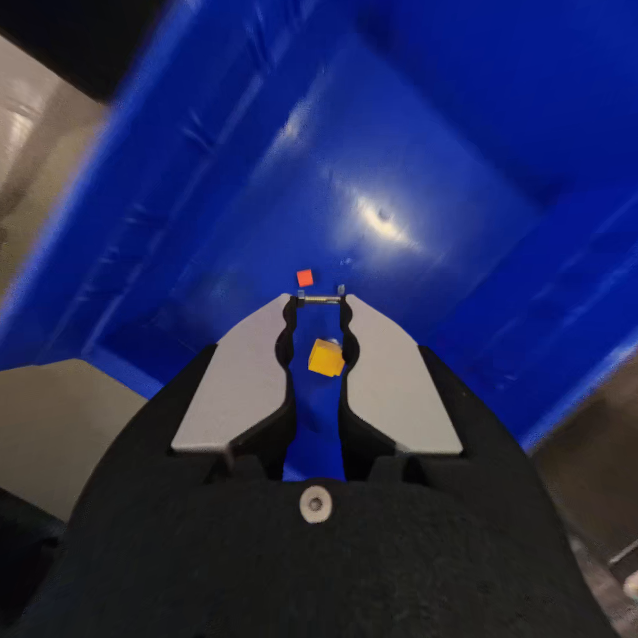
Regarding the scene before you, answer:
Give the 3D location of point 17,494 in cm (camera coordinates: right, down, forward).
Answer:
(-28.1, 16.4, 25.0)

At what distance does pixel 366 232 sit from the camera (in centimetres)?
19.8

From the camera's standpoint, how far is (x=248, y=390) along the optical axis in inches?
3.01

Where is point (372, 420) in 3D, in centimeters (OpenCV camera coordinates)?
(1.4, 2.6, 6.8)

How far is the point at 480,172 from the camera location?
0.189 metres

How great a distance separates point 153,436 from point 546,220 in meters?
0.259

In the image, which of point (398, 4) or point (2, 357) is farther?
point (398, 4)

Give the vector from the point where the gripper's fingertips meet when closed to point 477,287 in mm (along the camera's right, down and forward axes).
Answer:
(124, -14, 65)

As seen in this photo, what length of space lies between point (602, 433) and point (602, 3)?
4.129 ft

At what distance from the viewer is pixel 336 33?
0.522 feet

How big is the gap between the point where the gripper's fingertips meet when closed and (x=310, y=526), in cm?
10.7

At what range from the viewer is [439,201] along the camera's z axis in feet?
0.635

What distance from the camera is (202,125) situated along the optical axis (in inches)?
4.75

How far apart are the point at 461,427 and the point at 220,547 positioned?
57mm

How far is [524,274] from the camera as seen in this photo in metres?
0.178

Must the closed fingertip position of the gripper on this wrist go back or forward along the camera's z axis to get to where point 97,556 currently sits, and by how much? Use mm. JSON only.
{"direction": "back", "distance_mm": 97}

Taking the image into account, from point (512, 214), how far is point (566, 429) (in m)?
1.165

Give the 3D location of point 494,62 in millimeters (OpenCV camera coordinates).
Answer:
(95, -139, 145)

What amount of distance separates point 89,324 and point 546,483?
1260 millimetres

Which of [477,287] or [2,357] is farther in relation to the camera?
[477,287]

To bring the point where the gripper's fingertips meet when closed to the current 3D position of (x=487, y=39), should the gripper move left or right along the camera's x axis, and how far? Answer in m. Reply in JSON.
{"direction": "right", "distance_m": 0.088}

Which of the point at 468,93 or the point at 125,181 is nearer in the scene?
the point at 125,181

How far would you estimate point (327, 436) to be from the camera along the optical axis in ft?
0.765

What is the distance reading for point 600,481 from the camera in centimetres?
81.0

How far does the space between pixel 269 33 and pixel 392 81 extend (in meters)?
0.097

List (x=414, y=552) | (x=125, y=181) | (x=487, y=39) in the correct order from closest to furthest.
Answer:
(x=414, y=552) → (x=125, y=181) → (x=487, y=39)

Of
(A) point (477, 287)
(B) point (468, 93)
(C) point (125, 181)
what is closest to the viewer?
(C) point (125, 181)
